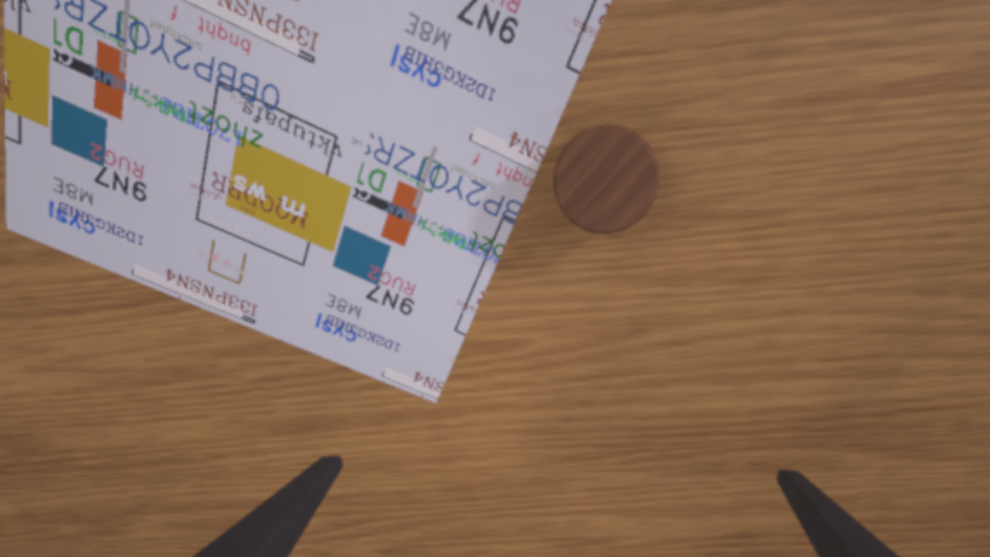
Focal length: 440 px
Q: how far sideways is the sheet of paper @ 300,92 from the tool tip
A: 10.5 centimeters left
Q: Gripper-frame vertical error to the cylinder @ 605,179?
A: 5.4 centimeters up
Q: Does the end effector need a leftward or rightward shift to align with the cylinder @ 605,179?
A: right
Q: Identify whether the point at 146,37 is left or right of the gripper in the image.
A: left
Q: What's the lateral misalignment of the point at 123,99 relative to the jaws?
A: 17.9 centimeters left
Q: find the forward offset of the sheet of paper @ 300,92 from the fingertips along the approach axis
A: approximately 11.1 centimeters
